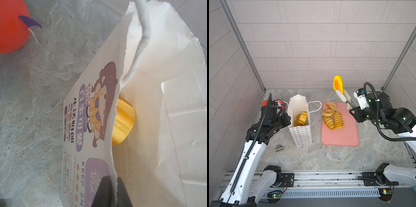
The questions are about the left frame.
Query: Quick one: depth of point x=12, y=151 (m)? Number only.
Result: 0.27
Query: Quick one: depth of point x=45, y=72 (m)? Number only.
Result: 0.34
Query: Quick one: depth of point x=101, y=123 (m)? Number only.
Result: 0.11
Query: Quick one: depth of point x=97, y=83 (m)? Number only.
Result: 0.13
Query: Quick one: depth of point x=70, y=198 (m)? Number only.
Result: 0.18
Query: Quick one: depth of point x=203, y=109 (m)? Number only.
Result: 0.17
